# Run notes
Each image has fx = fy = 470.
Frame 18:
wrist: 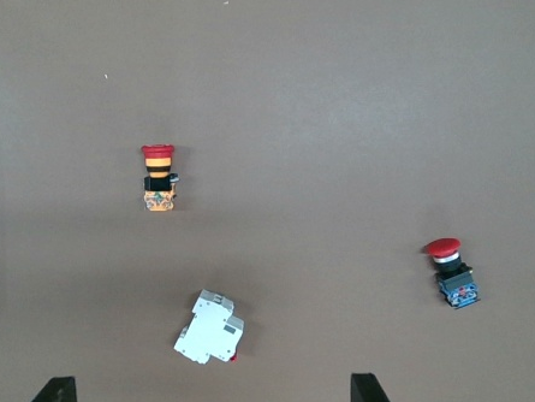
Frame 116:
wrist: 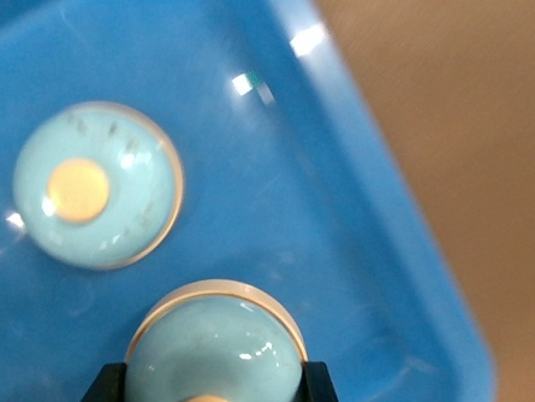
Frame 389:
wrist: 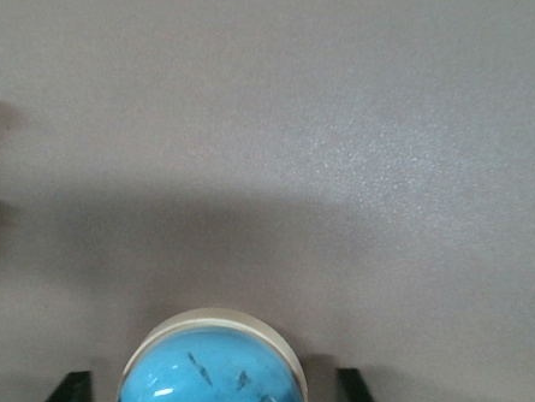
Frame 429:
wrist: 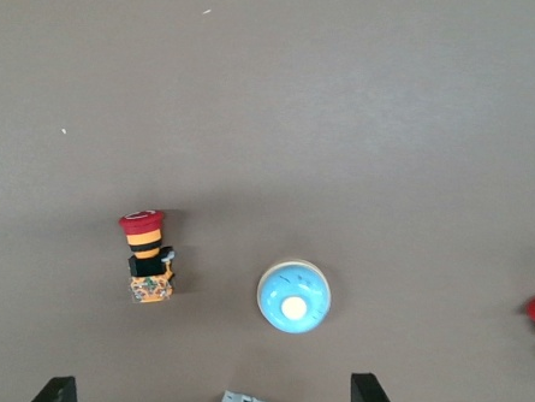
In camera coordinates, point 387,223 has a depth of 413mm.
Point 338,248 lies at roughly 417mm from the camera.
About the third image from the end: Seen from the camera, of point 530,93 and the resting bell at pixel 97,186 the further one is point 530,93.
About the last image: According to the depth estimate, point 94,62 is 409mm from the camera.
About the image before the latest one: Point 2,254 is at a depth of 159mm.
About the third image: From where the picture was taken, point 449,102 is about 157mm away.
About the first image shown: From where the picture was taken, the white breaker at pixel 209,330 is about 552mm away.
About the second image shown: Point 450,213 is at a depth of 216mm.
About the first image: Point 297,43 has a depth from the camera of 551mm.
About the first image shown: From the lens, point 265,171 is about 566mm away.
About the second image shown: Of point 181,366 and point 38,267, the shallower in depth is point 181,366.
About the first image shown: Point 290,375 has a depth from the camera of 594mm.
